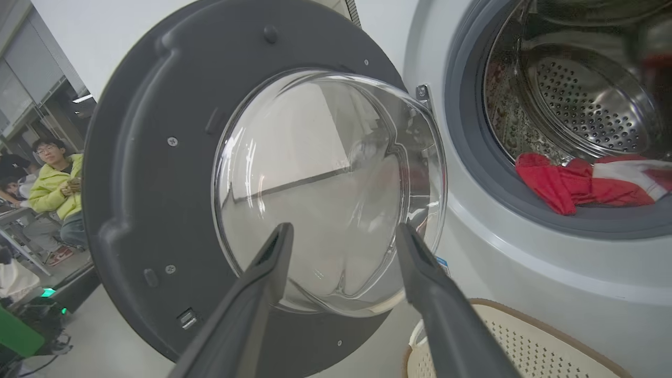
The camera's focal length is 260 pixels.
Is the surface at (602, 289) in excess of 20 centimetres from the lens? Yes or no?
Yes
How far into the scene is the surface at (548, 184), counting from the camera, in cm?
Roughly 34.8 centimetres
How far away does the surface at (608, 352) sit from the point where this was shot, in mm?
Roughly 310 millimetres
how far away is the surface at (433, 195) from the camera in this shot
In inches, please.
Roughly 12.3 inches
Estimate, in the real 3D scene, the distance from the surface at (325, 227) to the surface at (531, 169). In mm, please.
Roughly 324 millimetres
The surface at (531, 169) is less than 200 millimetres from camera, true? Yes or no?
No
